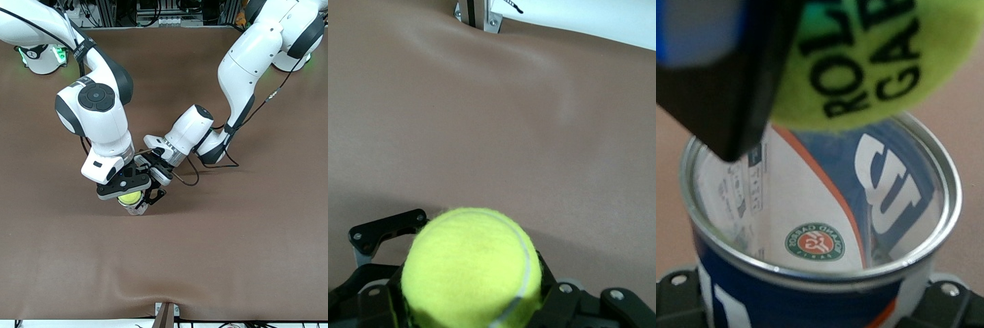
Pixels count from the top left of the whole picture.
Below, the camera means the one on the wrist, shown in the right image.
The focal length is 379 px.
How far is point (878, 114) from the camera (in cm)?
8.7
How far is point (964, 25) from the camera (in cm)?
8.0
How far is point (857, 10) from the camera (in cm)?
7.1
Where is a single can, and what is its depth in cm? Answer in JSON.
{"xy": [823, 245], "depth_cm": 15.1}
